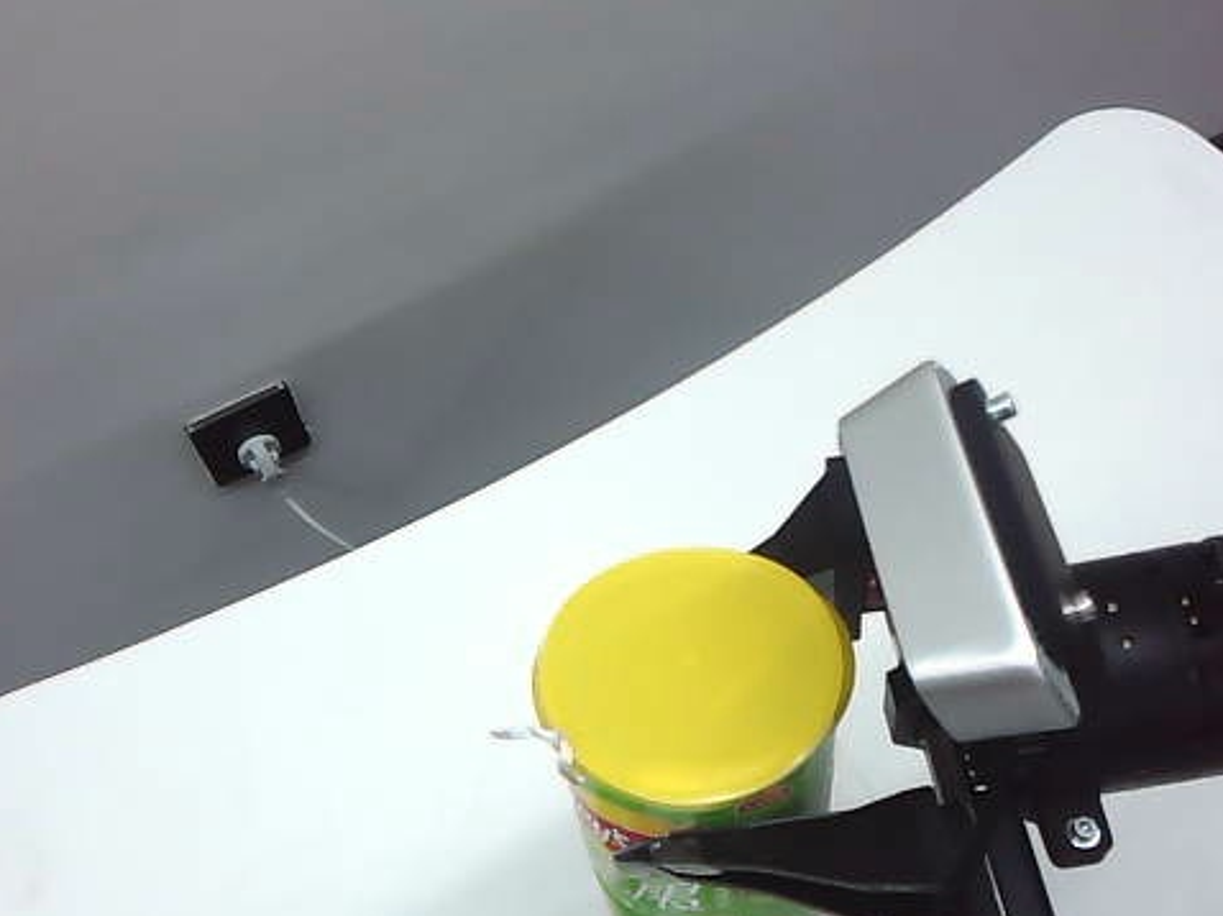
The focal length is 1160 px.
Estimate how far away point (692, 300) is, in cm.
115.1
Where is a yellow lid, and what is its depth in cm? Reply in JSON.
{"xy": [697, 663], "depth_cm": 27.7}
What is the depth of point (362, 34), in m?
0.755
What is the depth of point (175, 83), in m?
0.715
